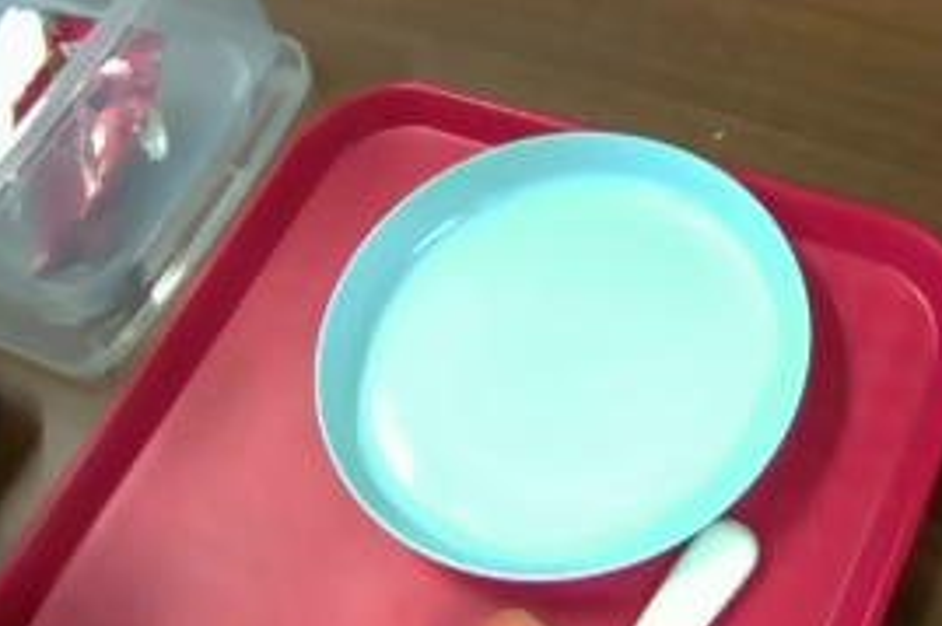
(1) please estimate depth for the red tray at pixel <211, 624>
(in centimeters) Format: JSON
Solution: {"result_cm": 41}
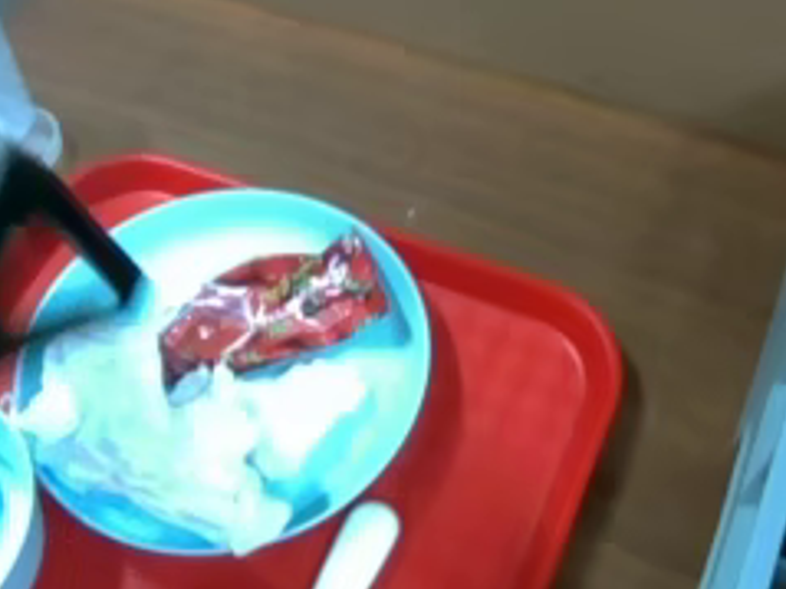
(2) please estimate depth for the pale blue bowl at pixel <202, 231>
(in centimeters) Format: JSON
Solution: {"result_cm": 52}
